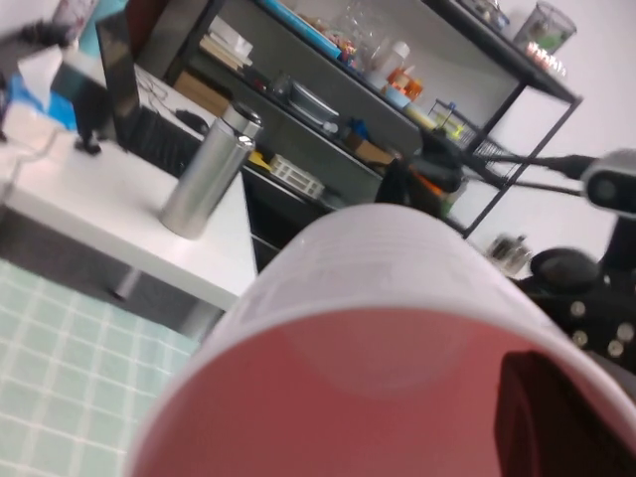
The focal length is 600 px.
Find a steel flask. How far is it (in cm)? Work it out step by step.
Pixel: (211, 176)
Edge pixels: (175, 233), (249, 109)
Size in the image = √((249 − 175)² + (233 − 109)²) = 144 px
Real size ≈ 25.2 cm
Distance = focal length × real size / size in the image = 600 × 25.2 / 144 = 105.0 cm
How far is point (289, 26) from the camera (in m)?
2.459
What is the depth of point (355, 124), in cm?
276.6
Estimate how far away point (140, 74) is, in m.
1.919
